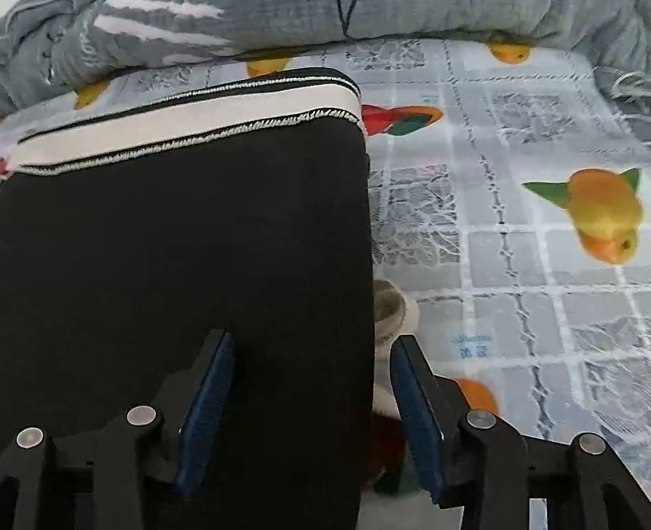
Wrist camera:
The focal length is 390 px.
Given the sheet at pixel (592, 319) and the waistband at pixel (193, 122), the farther one from the lens is the waistband.
The camera's distance to the point at (575, 169) comes out to 21 cm.
Depth-wise, of the pants at pixel (155, 294) and the point at (288, 92), the nearer is the pants at pixel (155, 294).
